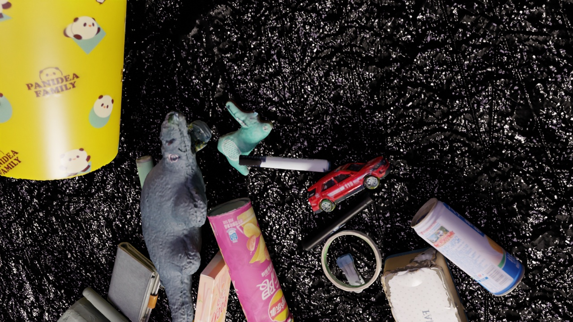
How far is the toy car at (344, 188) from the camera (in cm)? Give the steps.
Endpoints: (309, 202), (388, 161)
Physical size ≈ 11.9 cm
Apparent size = √((388 - 309)² + (202 - 161)²) = 89 px
Focal length ≈ 410 px
Distance from the camera = focal length × physical size / apparent size = 410 × 11.9 / 89 = 54.8 cm
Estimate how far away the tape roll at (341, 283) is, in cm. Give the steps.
Endpoints: (351, 230), (351, 291)
Physical size ≈ 8.8 cm
Apparent size = 291 - 230 = 61 px
Distance from the camera = focal length × physical size / apparent size = 410 × 8.8 / 61 = 59.1 cm
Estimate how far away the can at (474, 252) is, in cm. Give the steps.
Endpoints: (419, 209), (516, 286)
Physical size ≈ 15.7 cm
Apparent size = √((516 - 419)² + (286 - 209)²) = 124 px
Distance from the camera = focal length × physical size / apparent size = 410 × 15.7 / 124 = 51.9 cm
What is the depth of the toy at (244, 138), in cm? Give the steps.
Endpoints: (256, 112), (230, 164)
Physical size ≈ 8.4 cm
Apparent size = √((256 - 230)² + (164 - 112)²) = 58 px
Distance from the camera = focal length × physical size / apparent size = 410 × 8.4 / 58 = 59.4 cm
